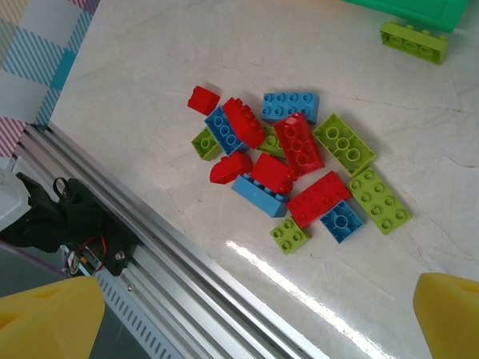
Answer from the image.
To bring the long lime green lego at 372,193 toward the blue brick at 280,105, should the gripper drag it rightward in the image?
no
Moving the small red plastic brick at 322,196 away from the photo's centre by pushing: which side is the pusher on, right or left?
left
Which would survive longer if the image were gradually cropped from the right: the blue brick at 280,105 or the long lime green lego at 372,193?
the blue brick
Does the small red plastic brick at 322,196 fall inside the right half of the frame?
yes
